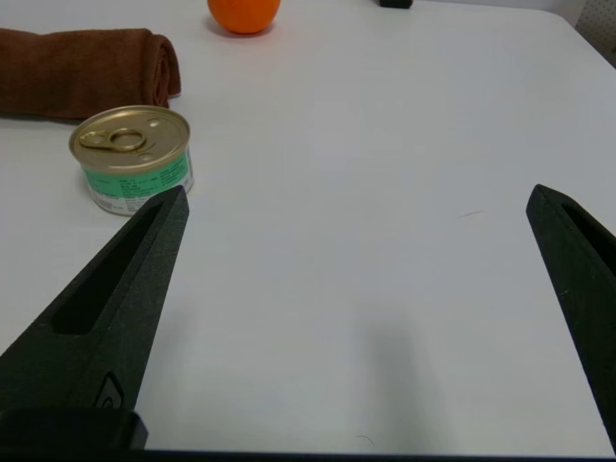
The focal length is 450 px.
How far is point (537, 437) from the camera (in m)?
0.181
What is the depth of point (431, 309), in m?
0.225
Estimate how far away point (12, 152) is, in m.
0.298
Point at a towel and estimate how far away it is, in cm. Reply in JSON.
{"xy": [66, 74], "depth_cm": 29.7}
